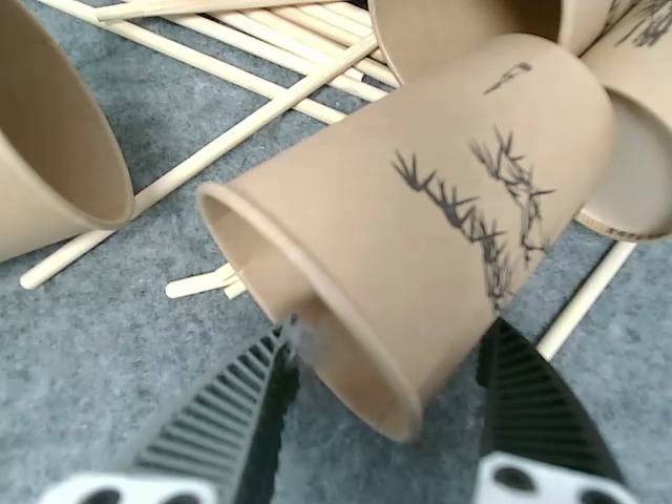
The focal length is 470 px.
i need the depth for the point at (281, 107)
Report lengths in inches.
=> Roughly 6.9 inches.
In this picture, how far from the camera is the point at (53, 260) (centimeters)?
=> Roughly 15.5 centimeters.
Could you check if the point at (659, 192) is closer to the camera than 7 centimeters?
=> No.
